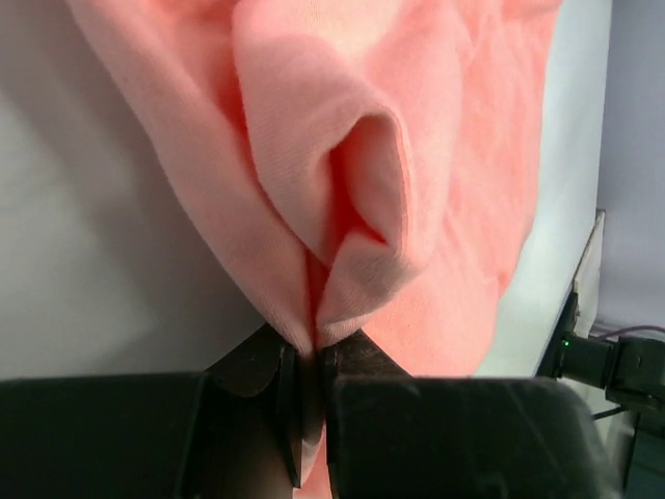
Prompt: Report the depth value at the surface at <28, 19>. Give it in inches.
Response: around 3.0in

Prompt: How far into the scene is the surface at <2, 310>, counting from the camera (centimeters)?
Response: around 8.0cm

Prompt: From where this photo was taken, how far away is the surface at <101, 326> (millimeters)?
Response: around 95mm

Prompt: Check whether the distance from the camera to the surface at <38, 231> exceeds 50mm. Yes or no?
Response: yes

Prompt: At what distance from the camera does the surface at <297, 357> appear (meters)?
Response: around 0.093m

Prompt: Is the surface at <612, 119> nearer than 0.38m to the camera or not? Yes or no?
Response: no

